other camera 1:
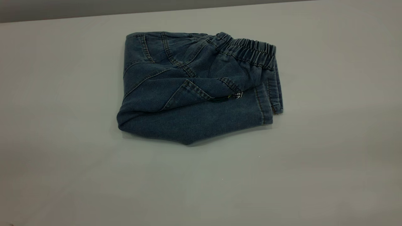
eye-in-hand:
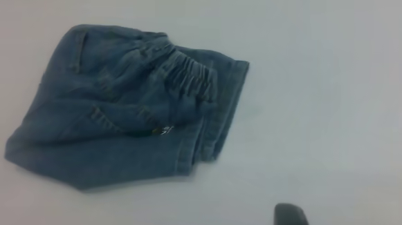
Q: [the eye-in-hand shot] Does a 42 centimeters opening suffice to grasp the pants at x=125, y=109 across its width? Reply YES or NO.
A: YES
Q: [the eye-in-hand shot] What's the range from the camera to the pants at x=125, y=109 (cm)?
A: The picture puts the pants at x=125, y=109 at a depth of 50 centimeters.
